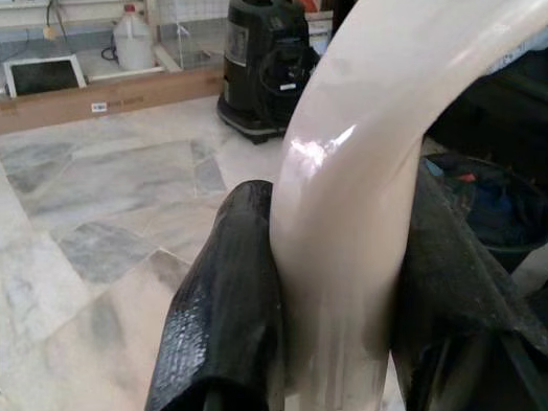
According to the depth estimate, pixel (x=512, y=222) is seventy-nine centimetres from the camera.
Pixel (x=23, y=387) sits seventy-six centimetres from the camera.
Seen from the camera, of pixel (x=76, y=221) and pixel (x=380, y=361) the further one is pixel (x=76, y=221).
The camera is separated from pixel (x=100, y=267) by ninety-seven centimetres.
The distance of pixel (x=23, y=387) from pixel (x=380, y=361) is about eighty-eight centimetres.
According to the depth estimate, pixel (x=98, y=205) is one hundred twelve centimetres from the camera.
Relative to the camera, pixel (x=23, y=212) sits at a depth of one hundred nine centimetres.
